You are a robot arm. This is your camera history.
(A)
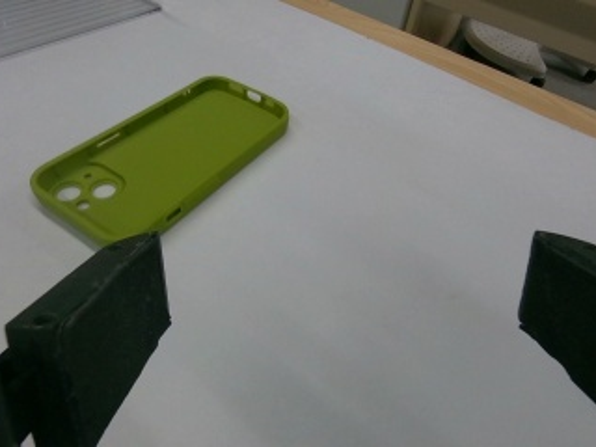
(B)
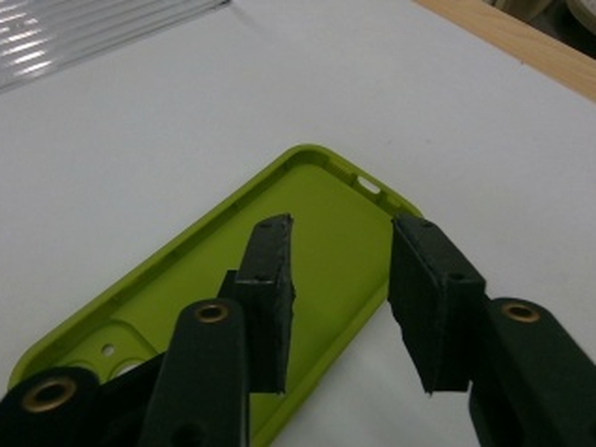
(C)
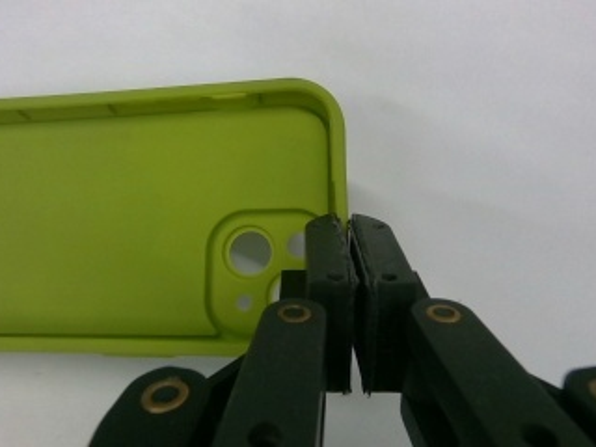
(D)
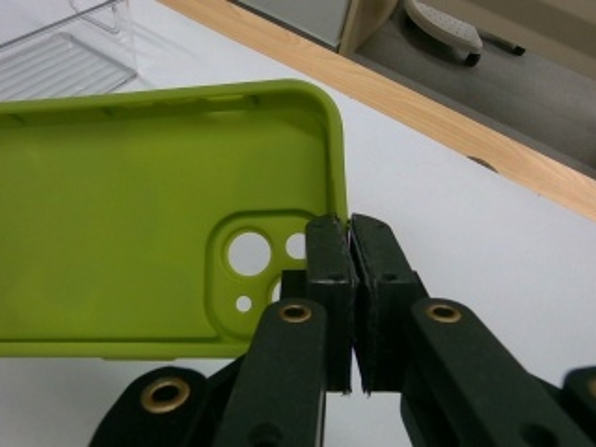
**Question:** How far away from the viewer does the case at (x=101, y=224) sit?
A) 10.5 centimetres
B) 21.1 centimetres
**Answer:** A)

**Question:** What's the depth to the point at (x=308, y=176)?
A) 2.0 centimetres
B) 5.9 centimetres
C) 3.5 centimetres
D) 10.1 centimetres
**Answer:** D)

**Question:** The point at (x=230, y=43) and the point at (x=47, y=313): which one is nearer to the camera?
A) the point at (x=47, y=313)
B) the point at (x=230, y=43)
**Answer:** A)

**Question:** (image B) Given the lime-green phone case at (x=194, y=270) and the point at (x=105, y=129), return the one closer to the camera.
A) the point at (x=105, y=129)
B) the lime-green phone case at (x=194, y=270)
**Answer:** B)

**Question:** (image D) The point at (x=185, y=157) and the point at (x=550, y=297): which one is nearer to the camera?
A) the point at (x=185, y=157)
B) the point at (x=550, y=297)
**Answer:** A)

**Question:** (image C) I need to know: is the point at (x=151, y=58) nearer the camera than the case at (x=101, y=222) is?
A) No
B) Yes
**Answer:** A)

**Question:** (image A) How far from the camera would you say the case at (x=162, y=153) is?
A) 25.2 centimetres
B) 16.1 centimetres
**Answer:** A)

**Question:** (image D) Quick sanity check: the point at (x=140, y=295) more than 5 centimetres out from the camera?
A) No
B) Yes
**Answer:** B)

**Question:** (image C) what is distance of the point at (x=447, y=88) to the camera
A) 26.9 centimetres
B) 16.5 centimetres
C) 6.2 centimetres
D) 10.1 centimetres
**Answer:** B)

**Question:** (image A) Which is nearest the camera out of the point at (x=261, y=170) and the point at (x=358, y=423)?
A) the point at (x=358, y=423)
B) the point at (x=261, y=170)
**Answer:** A)

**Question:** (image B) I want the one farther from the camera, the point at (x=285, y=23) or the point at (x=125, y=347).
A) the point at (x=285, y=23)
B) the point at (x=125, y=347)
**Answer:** A)

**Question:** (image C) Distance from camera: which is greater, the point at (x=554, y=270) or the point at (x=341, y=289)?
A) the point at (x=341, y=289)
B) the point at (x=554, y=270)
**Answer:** B)

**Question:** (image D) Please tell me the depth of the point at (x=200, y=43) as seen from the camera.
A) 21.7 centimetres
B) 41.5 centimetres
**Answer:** B)

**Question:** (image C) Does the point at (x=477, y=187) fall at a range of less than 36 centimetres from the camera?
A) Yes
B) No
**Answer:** A)

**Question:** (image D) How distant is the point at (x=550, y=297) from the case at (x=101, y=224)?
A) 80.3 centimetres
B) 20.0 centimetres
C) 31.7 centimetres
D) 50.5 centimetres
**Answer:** C)

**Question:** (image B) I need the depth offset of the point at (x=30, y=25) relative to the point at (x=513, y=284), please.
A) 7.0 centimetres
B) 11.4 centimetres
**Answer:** A)

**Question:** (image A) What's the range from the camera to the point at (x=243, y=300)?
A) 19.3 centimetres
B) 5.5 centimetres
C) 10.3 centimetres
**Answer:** A)

